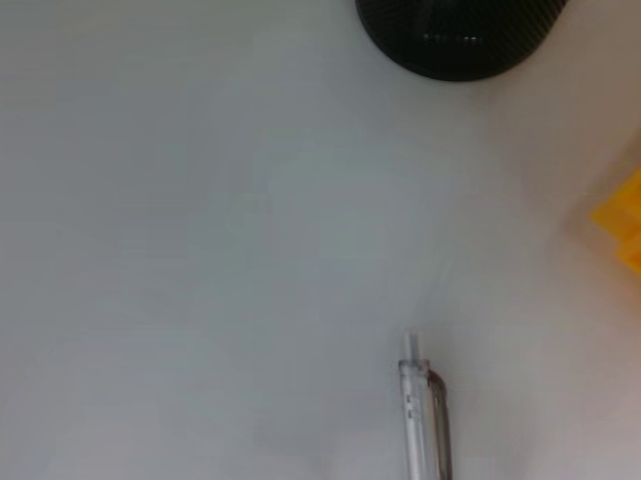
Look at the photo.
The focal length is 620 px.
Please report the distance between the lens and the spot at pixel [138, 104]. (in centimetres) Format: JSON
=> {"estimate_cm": 24.1}
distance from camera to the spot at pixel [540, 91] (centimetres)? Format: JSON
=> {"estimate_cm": 23.6}
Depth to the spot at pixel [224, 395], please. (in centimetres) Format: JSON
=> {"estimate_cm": 21.6}
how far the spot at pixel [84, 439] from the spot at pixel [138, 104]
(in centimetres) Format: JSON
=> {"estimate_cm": 12.3}
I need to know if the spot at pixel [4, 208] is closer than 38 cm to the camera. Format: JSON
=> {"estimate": true}
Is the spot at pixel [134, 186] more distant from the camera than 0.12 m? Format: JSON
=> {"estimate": true}
